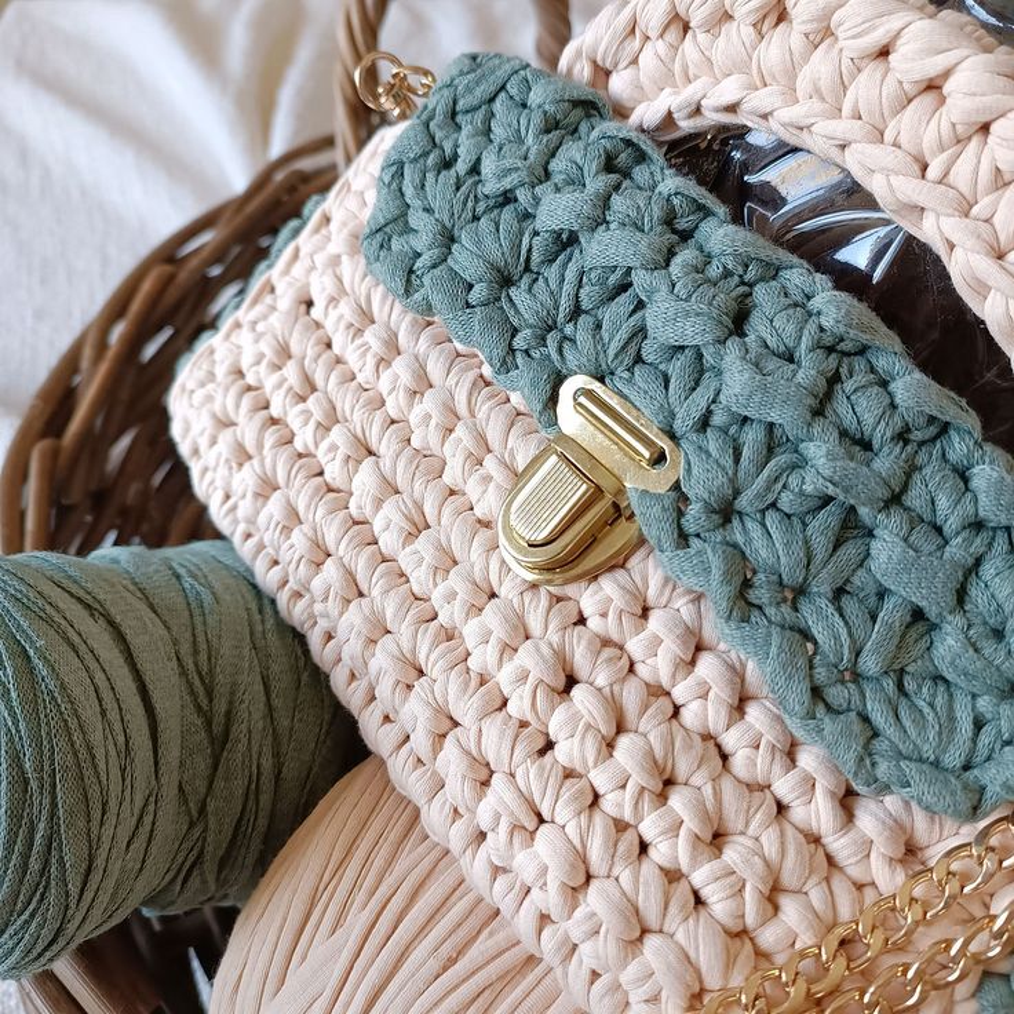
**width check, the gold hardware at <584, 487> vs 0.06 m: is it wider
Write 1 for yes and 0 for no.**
0

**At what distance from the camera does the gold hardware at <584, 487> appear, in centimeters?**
33.8 cm

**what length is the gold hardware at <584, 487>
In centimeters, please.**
4.1 cm

